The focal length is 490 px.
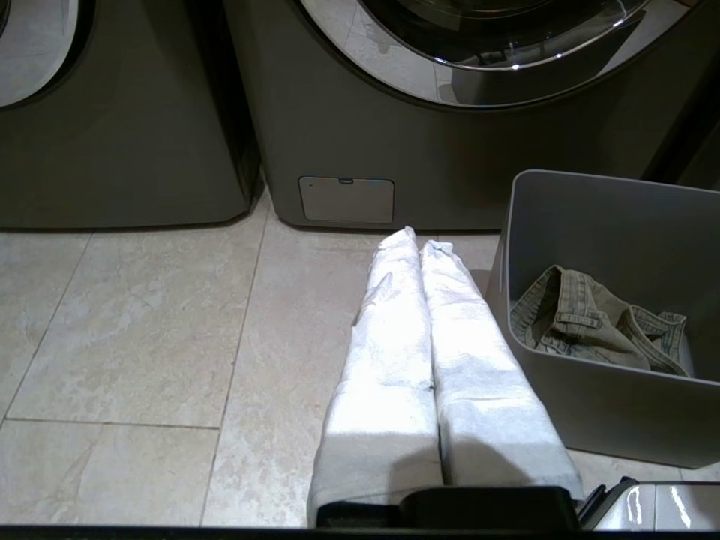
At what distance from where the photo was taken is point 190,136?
75.5 cm

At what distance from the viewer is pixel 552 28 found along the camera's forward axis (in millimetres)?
608

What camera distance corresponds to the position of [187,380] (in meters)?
0.77

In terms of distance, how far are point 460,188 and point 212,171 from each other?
417 millimetres

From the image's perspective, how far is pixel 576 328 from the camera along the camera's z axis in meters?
0.67

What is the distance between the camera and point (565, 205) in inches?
25.02

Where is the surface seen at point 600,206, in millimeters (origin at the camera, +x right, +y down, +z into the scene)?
(316, -84, 628)

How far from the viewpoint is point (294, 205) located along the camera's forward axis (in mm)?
870

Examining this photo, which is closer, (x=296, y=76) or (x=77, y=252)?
(x=296, y=76)

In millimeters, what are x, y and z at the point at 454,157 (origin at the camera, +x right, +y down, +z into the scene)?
(149, -177, 758)

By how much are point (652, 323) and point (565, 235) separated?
21.5 cm

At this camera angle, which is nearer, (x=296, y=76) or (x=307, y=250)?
(x=296, y=76)

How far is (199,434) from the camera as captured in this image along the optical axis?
28.20 inches

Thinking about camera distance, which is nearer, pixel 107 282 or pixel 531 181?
pixel 531 181

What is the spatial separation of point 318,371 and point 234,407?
13.7cm

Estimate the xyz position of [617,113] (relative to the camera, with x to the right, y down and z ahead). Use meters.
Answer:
(0.377, -0.229, 0.699)

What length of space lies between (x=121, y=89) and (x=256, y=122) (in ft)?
0.61

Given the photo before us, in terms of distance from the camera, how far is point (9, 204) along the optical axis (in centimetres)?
86.7

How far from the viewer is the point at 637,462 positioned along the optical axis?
67.3 centimetres

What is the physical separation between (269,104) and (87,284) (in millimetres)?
475

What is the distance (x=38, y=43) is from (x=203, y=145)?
0.24 m
